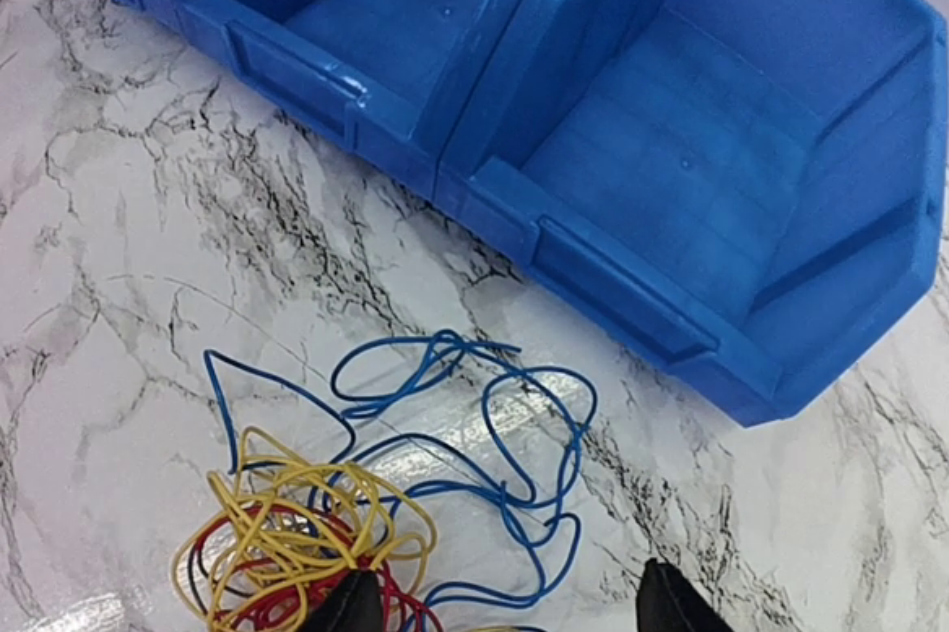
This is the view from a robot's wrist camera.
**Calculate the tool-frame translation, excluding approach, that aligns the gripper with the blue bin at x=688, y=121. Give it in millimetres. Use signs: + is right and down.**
[98, -58]

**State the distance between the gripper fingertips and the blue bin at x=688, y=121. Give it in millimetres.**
260

